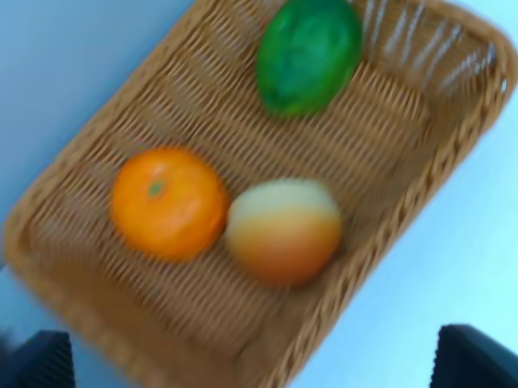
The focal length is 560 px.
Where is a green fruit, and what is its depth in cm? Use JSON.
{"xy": [309, 51], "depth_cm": 35.3}
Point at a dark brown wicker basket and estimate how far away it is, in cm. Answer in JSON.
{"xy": [214, 342], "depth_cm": 37.2}
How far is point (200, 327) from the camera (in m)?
0.377
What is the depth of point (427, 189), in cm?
31.1
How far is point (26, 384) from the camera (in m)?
0.097
